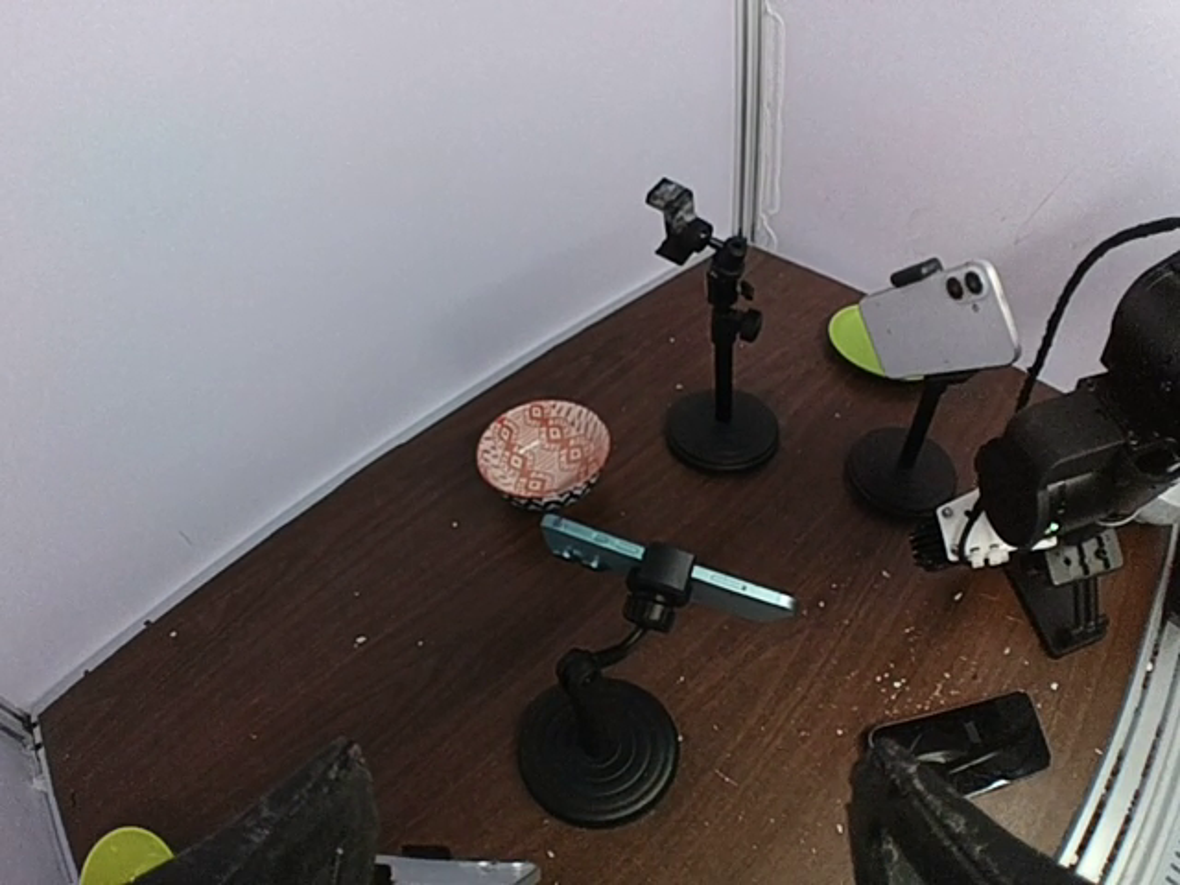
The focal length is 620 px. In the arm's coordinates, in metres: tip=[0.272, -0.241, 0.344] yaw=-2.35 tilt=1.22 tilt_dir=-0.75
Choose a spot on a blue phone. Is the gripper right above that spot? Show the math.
Blue phone: at (732, 592)
Spot straight below the gripper: below the picture
Error right in the picture ≈ 0.048 m
Error up in the picture ≈ 0.146 m
Picture right, in the arm's axes = (cos(yaw), sin(yaw)) = (cos(-2.35), sin(-2.35)) = (-0.703, -0.711)
Picture up, in the arm's axes = (-sin(yaw), cos(yaw)) = (0.711, -0.703)
Move = error right × picture right + error up × picture up = 0.048 × (-0.703, -0.711) + 0.146 × (0.711, -0.703) = (0.070, -0.137) m
Goal = tip + move = (0.272, -0.241) + (0.070, -0.137) = (0.342, -0.378) m
Length of the move = √(0.070² + (-0.137)²) = 0.154 m
Lined up (within 0.02 m)? 0.154 ≥ 0.02, so no
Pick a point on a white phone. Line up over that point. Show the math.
White phone: at (941, 318)
Spot straight below the gripper: below the picture
Error right in the picture ≈ 0.218 m
Error up in the picture ≈ 0.311 m
Picture right, in the arm's axes = (cos(yaw), sin(yaw)) = (cos(-2.35), sin(-2.35)) = (-0.703, -0.711)
Picture up, in the arm's axes = (-sin(yaw), cos(yaw)) = (0.711, -0.703)
Move = error right × picture right + error up × picture up = 0.218 × (-0.703, -0.711) + 0.311 × (0.711, -0.703) = (0.068, -0.374) m
Goal = tip + move = (0.272, -0.241) + (0.068, -0.374) = (0.340, -0.615) m
Length of the move = √(0.068² + (-0.374)²) = 0.380 m
Lined up to begin with (within 0.02 m)? 0.380 ≥ 0.02, so no
